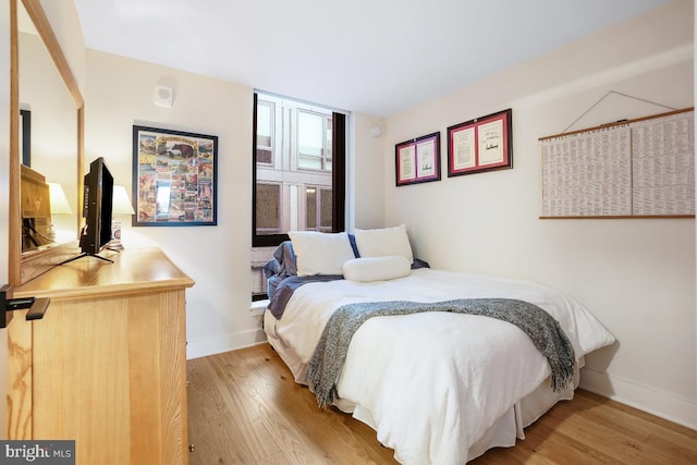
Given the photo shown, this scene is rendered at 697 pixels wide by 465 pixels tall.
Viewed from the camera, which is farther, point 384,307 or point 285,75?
point 285,75

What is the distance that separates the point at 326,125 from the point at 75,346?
12.0ft

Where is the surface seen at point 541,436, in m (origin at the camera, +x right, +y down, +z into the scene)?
(1.01, 1.06, 1.64)

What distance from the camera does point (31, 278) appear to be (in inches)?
37.0

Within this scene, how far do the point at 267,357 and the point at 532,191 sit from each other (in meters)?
2.48

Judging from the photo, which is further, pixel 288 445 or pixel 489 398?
pixel 288 445

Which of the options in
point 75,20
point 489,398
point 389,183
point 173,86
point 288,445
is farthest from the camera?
point 389,183

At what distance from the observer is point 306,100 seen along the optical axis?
3.18 metres

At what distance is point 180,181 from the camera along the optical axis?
8.40ft

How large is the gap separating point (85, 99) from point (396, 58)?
2283 mm

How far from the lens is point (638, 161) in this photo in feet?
6.20

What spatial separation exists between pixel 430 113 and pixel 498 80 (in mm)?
710

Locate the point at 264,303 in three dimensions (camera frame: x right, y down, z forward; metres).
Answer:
(-0.82, 0.69, 3.07)

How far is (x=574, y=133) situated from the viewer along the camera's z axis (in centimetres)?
215

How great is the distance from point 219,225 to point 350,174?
1.54 meters

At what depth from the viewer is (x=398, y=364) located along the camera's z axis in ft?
4.27

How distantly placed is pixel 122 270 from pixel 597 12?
2.80 metres

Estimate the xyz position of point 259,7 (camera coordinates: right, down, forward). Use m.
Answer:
(-0.52, -1.31, 1.83)

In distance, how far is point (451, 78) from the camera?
272cm

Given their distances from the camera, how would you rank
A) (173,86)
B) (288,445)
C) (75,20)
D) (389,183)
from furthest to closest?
1. (389,183)
2. (173,86)
3. (75,20)
4. (288,445)

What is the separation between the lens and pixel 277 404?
6.32 ft

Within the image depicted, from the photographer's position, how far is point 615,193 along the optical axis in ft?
6.50

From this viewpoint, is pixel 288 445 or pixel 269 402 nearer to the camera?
pixel 288 445
